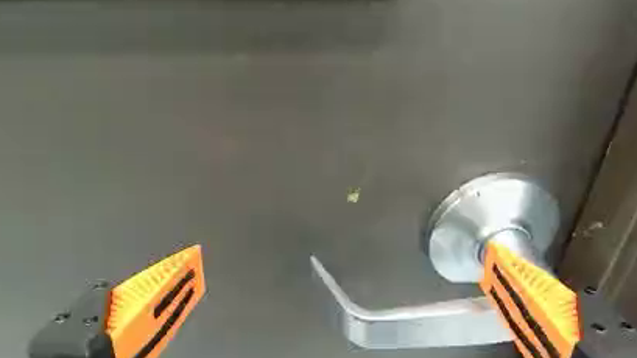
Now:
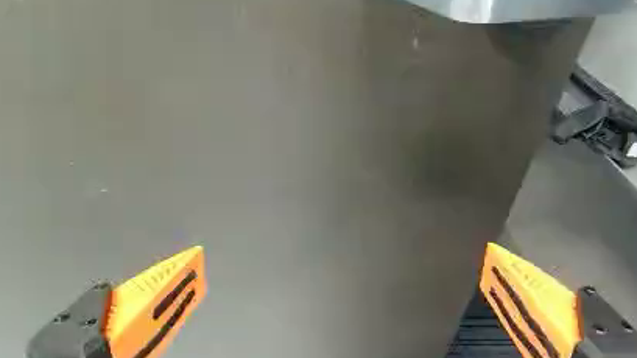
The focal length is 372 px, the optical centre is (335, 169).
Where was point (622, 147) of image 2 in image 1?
hidden
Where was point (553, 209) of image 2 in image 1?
hidden
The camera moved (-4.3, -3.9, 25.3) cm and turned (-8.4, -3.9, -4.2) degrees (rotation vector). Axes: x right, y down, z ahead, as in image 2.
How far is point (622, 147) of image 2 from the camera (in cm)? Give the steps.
Match in image 1: hidden, so can't triangulate
Estimated depth ≈ 63.1 cm
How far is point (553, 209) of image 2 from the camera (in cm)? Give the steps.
Match in image 1: hidden, so can't triangulate
Estimated depth ≈ 105.6 cm
